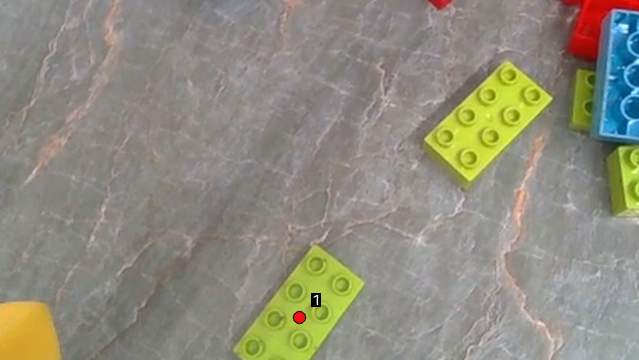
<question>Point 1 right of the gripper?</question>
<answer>nope</answer>
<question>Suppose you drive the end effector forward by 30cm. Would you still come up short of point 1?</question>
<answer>nope</answer>
